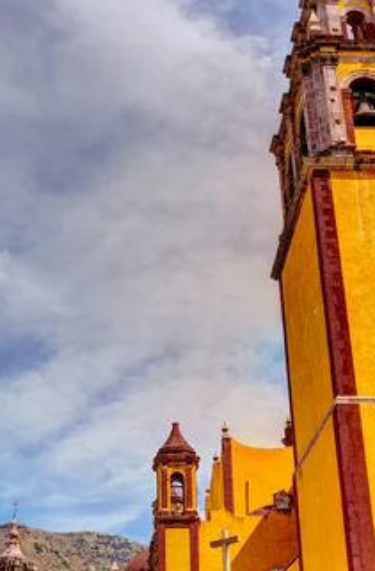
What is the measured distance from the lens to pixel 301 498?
1991 centimetres

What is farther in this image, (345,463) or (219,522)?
(219,522)

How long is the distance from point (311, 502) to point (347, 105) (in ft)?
31.5

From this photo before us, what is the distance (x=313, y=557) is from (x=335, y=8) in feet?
48.1

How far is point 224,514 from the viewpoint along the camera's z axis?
29442mm

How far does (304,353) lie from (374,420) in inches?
147

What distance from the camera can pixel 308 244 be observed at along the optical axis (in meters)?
20.3

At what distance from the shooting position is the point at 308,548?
61.6 ft

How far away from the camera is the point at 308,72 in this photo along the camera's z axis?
22.1m

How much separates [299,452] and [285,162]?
28.4 ft

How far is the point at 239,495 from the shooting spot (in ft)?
103

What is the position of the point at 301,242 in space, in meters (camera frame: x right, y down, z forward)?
(2.79, -1.04, 21.15)

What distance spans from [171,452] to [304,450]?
13903 millimetres

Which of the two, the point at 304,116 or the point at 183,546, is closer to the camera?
the point at 304,116

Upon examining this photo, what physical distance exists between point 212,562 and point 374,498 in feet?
47.4

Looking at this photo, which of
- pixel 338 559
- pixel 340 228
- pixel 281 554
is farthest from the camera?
pixel 281 554

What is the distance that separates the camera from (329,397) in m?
17.7

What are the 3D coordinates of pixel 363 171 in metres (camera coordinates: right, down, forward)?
(4.06, -2.62, 20.03)

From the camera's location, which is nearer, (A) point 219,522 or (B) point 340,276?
(B) point 340,276

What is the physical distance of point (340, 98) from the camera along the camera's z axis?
21.4m

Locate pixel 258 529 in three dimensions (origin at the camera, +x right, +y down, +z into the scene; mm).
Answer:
(2360, 8079, 28128)

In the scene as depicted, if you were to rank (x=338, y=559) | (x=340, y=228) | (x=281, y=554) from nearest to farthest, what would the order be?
1. (x=338, y=559)
2. (x=340, y=228)
3. (x=281, y=554)

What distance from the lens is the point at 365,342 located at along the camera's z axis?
700 inches
